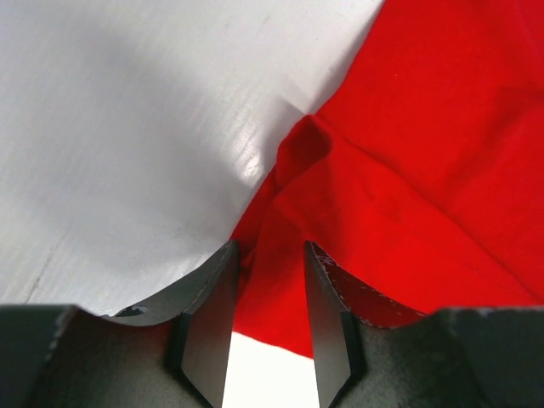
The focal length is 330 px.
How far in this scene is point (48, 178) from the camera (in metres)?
0.122

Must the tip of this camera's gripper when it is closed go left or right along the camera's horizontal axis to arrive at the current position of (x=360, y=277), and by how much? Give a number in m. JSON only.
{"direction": "right", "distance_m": 0.050}

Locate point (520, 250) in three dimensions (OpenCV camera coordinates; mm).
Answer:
(171, 28, 228)

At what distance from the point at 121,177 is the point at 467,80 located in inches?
6.75

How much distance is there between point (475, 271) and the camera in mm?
216

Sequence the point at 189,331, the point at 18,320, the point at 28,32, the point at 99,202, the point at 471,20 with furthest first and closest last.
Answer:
the point at 471,20
the point at 99,202
the point at 28,32
the point at 189,331
the point at 18,320

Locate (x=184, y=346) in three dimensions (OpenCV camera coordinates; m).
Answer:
(-0.017, 0.026, 0.062)

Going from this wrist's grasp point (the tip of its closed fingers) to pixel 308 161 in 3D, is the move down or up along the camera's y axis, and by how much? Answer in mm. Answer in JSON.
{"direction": "up", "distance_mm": 39}

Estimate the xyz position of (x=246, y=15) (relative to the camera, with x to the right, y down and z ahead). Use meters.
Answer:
(-0.010, -0.074, 0.126)

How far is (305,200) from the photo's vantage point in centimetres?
15.6

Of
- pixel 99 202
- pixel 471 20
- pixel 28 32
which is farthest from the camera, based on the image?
pixel 471 20

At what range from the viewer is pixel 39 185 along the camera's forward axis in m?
0.122

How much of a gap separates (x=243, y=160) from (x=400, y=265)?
0.113 meters

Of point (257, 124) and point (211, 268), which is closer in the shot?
point (211, 268)

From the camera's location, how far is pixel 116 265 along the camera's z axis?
141mm

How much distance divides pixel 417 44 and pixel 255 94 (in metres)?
0.081

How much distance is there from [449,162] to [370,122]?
0.190 feet

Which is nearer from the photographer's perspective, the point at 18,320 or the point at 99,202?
the point at 18,320

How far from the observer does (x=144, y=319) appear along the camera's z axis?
64 millimetres

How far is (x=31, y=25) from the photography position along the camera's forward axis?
10.6cm

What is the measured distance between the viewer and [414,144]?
17.1cm

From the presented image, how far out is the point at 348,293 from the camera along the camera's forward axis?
0.086 metres

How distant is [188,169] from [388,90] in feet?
0.326

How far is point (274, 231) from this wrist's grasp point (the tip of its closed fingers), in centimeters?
1.0

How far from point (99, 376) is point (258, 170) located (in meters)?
0.116

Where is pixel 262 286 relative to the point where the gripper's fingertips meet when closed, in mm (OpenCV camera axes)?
(-4, 20, 13)

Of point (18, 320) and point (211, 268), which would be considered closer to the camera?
point (18, 320)
